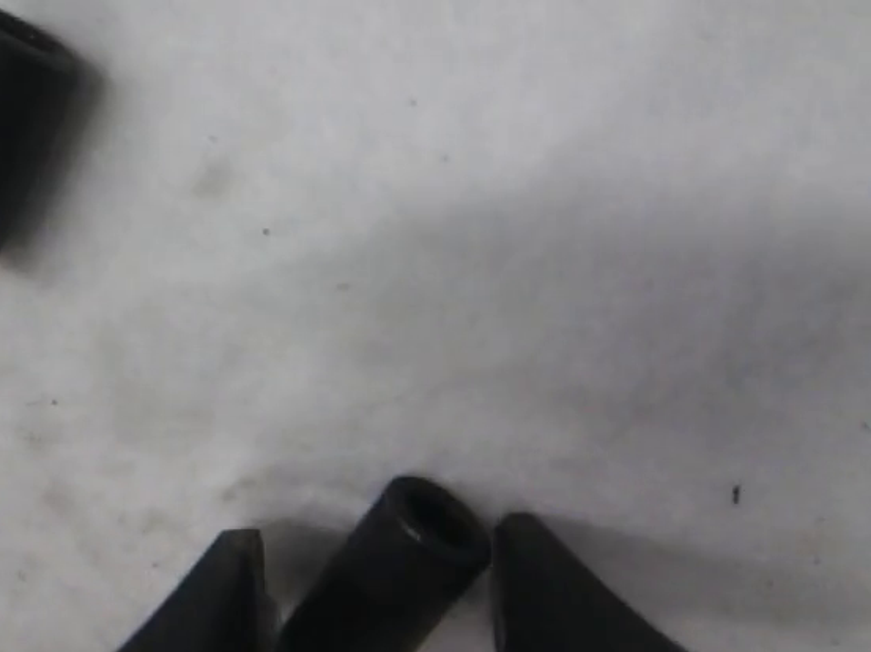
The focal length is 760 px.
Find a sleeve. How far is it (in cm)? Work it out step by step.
Position in the image: (381, 605)
Endpoints: (329, 560), (424, 640)
Span in pixels = sqrt((424 - 329)**2 + (640 - 560)**2) = 124 px
Real span ~ 1.8 cm
Distance from the camera = focal length * real span / span in pixels = 760 * 1.8 / 124 = 11.0 cm
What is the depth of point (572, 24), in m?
0.094
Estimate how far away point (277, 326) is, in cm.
11.1
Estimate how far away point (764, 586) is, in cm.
11.4
